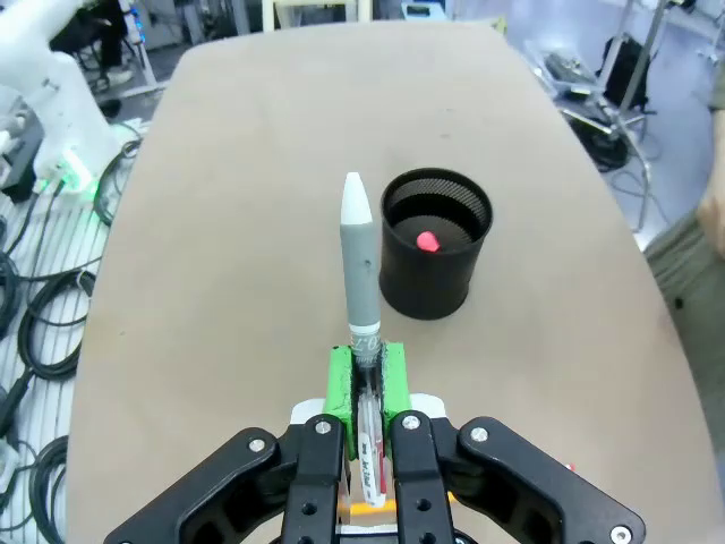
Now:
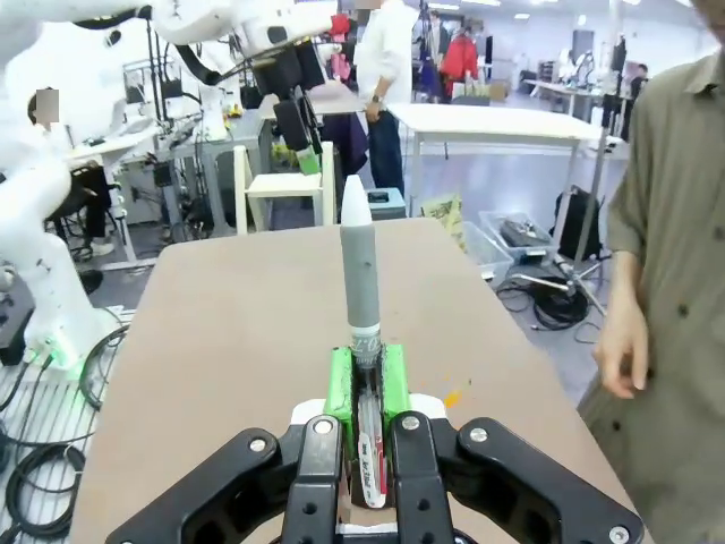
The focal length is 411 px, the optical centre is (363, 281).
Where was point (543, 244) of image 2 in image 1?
[588, 83]
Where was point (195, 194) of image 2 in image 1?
[218, 12]
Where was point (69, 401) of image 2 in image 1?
[83, 225]
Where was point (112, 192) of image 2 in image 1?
[128, 18]
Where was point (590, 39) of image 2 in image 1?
out of view
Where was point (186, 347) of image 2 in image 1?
[208, 144]
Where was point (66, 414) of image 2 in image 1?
[80, 238]
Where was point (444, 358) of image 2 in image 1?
[500, 163]
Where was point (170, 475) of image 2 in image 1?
[188, 285]
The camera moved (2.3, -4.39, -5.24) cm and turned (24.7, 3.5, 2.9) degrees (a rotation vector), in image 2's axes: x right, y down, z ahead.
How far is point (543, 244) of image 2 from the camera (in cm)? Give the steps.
In image 1: (588, 83)
Lens distortion: too large to triangulate
Estimated depth ≈ 229.7 cm
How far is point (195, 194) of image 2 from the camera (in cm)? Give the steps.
In image 1: (218, 12)
Lens distortion: too large to triangulate
Estimated depth ≈ 240.9 cm
